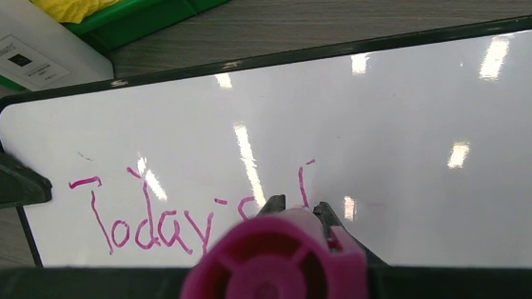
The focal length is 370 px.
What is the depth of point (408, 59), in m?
0.162
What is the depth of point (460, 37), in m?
0.154
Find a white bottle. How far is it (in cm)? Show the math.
Pixel: (43, 57)
Edges: (16, 83), (60, 24)
Size in pixels = √((60 − 16)² + (83 − 24)²) = 74 px
True size ≈ 8.1 cm
Distance = focal length × true size / size in pixels = 370 × 8.1 / 74 = 40.5 cm
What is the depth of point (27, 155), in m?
0.239
